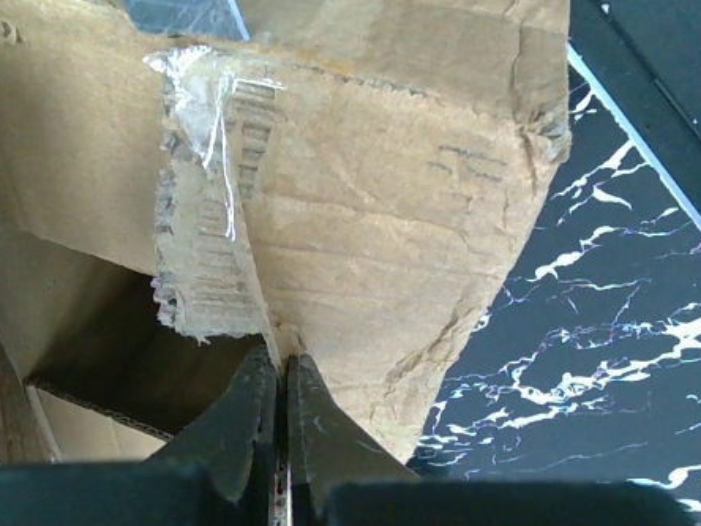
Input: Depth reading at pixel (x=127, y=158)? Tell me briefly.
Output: Approximately 12.5 cm.
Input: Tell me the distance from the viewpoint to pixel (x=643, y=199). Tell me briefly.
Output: 33.0 cm from the camera.
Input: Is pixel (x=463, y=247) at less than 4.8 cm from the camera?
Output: Nope.
